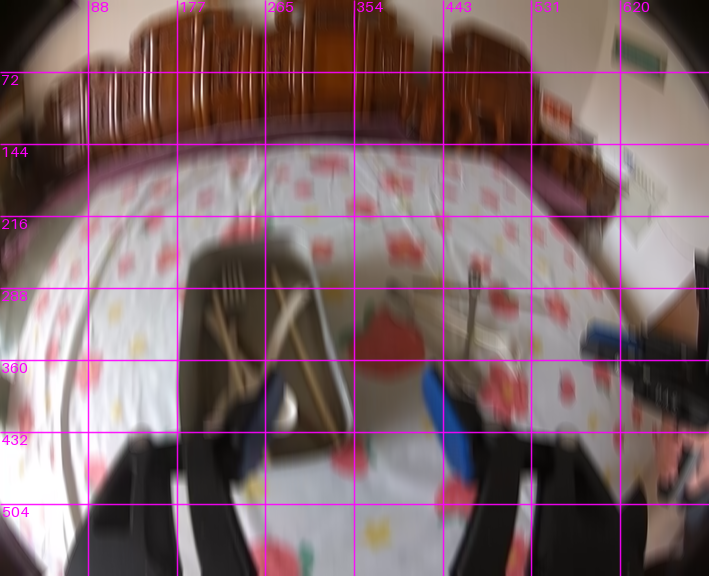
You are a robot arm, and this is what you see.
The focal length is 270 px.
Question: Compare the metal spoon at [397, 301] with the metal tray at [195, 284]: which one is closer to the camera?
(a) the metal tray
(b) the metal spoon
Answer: a

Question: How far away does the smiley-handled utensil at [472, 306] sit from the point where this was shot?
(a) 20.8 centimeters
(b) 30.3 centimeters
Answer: b

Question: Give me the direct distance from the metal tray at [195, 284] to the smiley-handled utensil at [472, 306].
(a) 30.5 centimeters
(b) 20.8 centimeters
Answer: a

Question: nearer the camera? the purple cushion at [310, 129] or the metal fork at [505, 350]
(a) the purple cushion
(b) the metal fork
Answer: b

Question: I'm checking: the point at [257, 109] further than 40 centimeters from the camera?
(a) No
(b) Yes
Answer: b

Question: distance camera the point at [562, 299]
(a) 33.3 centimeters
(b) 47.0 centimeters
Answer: a

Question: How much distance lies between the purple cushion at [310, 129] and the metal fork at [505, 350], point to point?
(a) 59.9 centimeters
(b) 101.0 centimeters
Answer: b

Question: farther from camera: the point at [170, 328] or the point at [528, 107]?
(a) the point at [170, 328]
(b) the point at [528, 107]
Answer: b

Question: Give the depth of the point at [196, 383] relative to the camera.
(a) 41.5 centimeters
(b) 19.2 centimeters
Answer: b

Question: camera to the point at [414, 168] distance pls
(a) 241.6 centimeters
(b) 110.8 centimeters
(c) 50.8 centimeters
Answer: c

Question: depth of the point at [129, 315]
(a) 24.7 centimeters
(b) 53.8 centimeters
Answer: a

